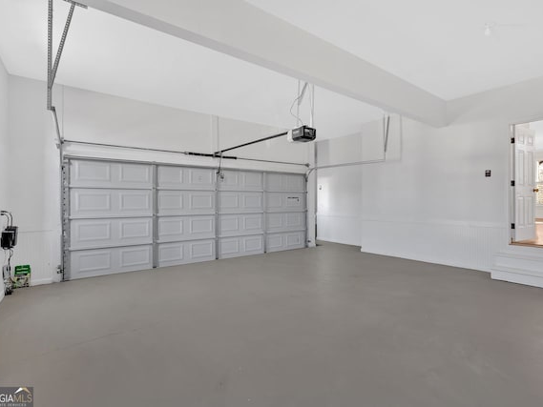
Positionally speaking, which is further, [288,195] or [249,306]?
[288,195]

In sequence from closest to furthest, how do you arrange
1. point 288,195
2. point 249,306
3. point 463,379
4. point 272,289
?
point 463,379 < point 249,306 < point 272,289 < point 288,195

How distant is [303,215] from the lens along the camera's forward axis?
26.5 ft

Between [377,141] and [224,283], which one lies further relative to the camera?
[377,141]

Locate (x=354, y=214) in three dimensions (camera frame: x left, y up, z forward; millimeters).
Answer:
(-2498, -345, 8516)

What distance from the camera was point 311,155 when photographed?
8184 millimetres

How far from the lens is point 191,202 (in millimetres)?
6187

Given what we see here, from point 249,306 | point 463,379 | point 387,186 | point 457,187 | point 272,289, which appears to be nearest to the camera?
point 463,379

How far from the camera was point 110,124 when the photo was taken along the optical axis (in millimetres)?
5270

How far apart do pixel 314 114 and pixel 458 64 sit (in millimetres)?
2965

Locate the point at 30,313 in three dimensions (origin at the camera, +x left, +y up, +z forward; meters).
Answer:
(2.77, -1.26, 3.36)

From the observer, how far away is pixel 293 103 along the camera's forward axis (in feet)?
18.2

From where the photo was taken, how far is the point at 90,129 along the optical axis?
509cm

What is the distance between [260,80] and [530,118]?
4384 mm

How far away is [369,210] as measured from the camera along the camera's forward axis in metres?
6.95

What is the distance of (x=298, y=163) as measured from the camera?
7944mm

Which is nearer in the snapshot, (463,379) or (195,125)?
(463,379)

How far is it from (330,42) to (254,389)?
12.0ft

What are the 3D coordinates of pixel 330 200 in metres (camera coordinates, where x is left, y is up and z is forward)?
(-1.94, 0.09, 9.27)

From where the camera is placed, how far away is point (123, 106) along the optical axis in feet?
17.7

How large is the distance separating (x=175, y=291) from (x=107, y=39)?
3.34 meters

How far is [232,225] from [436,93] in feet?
16.2

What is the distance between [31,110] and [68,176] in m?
1.13
